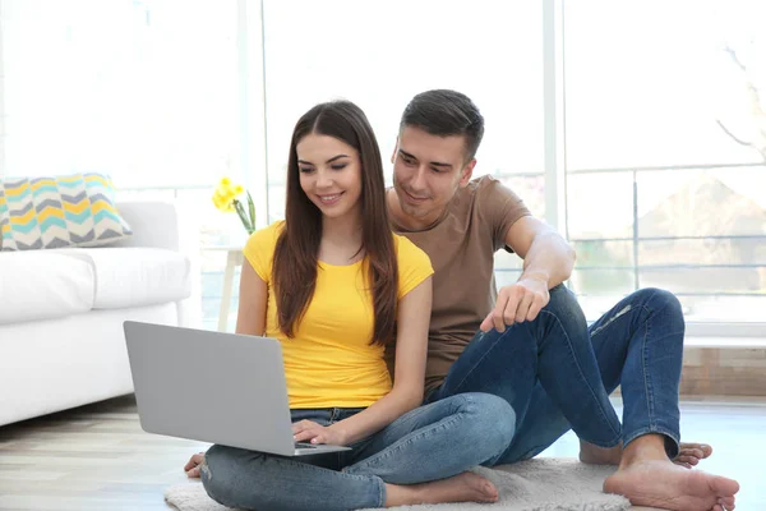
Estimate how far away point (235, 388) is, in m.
1.726
